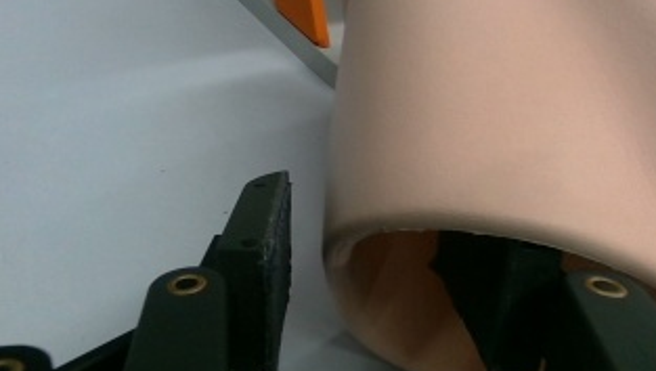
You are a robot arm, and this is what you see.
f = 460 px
How far is point (53, 78) located from point (76, 1) in metres? 0.065 m
Depth-wise, point (154, 315) or point (309, 105): which comes first? point (154, 315)
How far are point (317, 189) and point (128, 151) from each other in metres? 0.069 m
What's the distance from my viewpoint to point (317, 189) in metres? 0.169 m
Ranking point (76, 1) and point (128, 151) by distance from the camera, which comes out farther? point (76, 1)
Distance, point (309, 105) to point (154, 315) in metres? 0.152 m
Please report the distance between the lens and point (642, 290). In metres, please. 0.067 m
